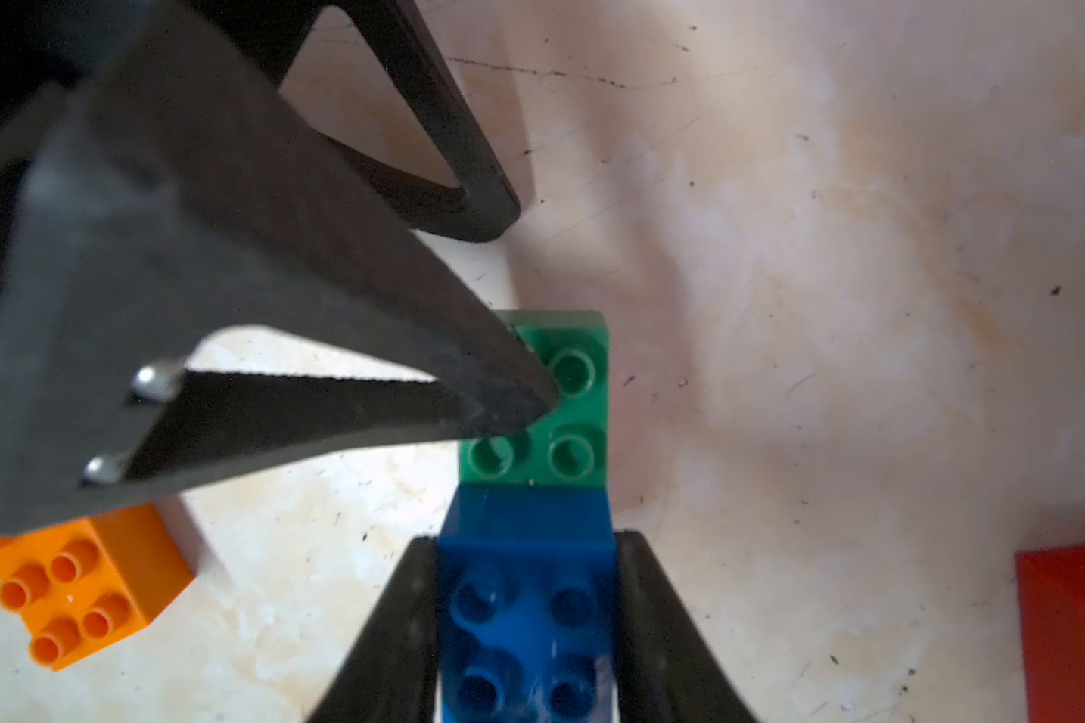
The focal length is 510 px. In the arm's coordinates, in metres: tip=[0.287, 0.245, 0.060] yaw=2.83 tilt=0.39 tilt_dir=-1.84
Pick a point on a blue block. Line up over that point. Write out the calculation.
Blue block: at (523, 600)
Going straight down, the gripper lands at: (521, 583)
Offset right in the picture ≈ 0.000 m
Offset up in the picture ≈ 0.003 m
Picture right, in the arm's axes = (cos(yaw), sin(yaw)) = (cos(2.83), sin(2.83)) = (-0.952, 0.307)
Picture up, in the arm's axes = (-sin(yaw), cos(yaw)) = (-0.307, -0.952)
Move = offset right × picture right + offset up × picture up = 0.000 × (-0.952, 0.307) + 0.003 × (-0.307, -0.952) = (-0.001, -0.003) m
Target = tip + move = (0.287, 0.245) + (-0.001, -0.003) = (0.286, 0.242) m
Distance to move = √((-0.001)² + (-0.003)²) = 0.003 m
Lined up already (within 0.02 m)? 0.003 < 0.02, so yes
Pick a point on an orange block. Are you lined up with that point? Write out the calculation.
Orange block: at (79, 592)
Going straight down, the gripper lands at: (521, 583)
Offset right in the picture ≈ -0.122 m
Offset up in the picture ≈ -0.030 m
Picture right, in the arm's axes = (cos(yaw), sin(yaw)) = (cos(2.83), sin(2.83)) = (-0.952, 0.307)
Picture up, in the arm's axes = (-sin(yaw), cos(yaw)) = (-0.307, -0.952)
Move = offset right × picture right + offset up × picture up = -0.122 × (-0.952, 0.307) + (-0.030) × (-0.307, -0.952) = (0.125, -0.009) m
Target = tip + move = (0.287, 0.245) + (0.125, -0.009) = (0.412, 0.236) m
Distance to move = √(0.125² + (-0.009)²) = 0.125 m
Lined up (within 0.02 m)? 0.125 ≥ 0.02, so no
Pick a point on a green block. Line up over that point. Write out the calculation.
Green block: at (570, 395)
Going straight down, the gripper lands at: (521, 583)
Offset right in the picture ≈ 0.009 m
Offset up in the picture ≈ 0.031 m
Picture right, in the arm's axes = (cos(yaw), sin(yaw)) = (cos(2.83), sin(2.83)) = (-0.952, 0.307)
Picture up, in the arm's axes = (-sin(yaw), cos(yaw)) = (-0.307, -0.952)
Move = offset right × picture right + offset up × picture up = 0.009 × (-0.952, 0.307) + 0.031 × (-0.307, -0.952) = (-0.018, -0.027) m
Target = tip + move = (0.287, 0.245) + (-0.018, -0.027) = (0.269, 0.218) m
Distance to move = √((-0.018)² + (-0.027)²) = 0.032 m
Lined up already (within 0.02 m)? 0.032 ≥ 0.02, so no
